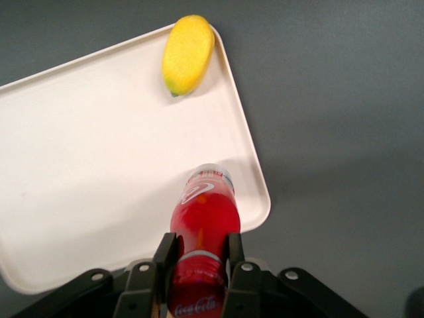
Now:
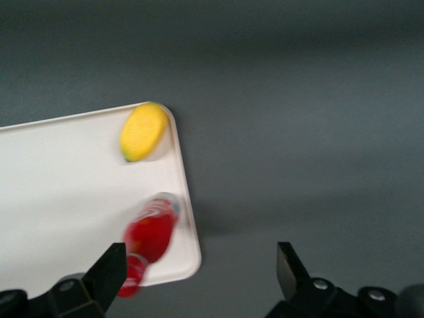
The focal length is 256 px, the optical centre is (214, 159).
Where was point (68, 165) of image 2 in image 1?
[104, 114]
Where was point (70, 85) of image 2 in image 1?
[90, 16]
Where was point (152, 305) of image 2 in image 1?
hidden
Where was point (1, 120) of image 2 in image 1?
[21, 72]
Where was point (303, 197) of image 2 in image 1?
[388, 116]
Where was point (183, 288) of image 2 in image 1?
[254, 239]
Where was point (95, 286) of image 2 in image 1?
on the gripper
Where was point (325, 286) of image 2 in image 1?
on the gripper
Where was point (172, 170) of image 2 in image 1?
[225, 103]
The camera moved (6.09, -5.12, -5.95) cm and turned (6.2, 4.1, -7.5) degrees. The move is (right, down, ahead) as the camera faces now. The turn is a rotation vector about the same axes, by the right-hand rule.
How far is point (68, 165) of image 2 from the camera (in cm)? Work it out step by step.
Match in image 1: (104, 114)
Lens distortion: small
With the camera's turn undone = (104, 114) rotated by (-6.2, -4.1, 7.5) degrees = (89, 126)
Disparity in y = 126 - 165 = -39 px
Pixels from centre = 126 - 159 = -33 px
Depth = (focal length * move down - pixels from centre * move ahead) / disparity = (256 * (-5.12) - (-33) * (-5.95)) / (-39) = (-1310.72 - 196.35) / (-39) = -1507.07 / (-39) = 38.6 cm
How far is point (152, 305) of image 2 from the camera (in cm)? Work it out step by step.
Match in image 1: hidden, so can't triangulate
Depth ≈ 39.8 cm
